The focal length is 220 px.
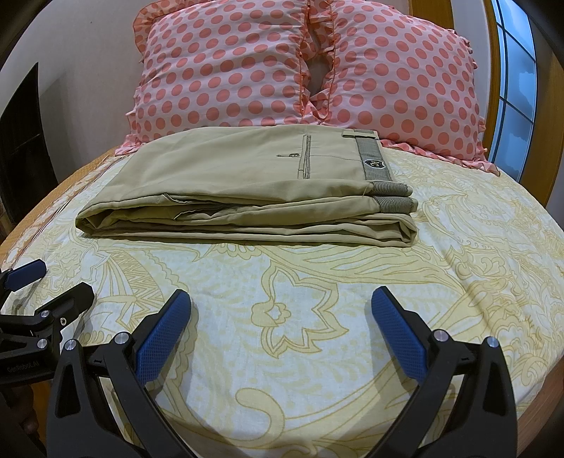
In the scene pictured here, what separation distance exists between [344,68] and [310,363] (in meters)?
0.50

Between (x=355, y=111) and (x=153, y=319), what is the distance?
1.458 ft

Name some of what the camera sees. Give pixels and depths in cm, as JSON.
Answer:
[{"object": "pants", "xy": [246, 197], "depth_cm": 15.2}, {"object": "pillows", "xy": [282, 63], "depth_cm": 35.6}]

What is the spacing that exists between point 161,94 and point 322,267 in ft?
1.65

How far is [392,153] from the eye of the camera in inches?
13.05

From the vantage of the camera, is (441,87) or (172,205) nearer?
(172,205)

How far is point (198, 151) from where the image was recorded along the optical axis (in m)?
0.25

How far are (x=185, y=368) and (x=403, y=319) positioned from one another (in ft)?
0.34

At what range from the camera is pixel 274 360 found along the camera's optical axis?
88mm

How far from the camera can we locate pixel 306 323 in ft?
0.34

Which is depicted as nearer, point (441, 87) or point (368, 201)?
point (368, 201)

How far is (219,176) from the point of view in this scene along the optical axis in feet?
0.60

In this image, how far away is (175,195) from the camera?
5.71 inches

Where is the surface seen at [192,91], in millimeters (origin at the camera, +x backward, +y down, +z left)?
(-366, -296, 188)

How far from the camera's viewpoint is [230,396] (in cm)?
7.4

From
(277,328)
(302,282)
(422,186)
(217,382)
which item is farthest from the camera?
(422,186)

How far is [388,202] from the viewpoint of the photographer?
15.2 cm

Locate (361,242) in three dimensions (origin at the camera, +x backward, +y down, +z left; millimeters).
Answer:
(-150, 9, -58)
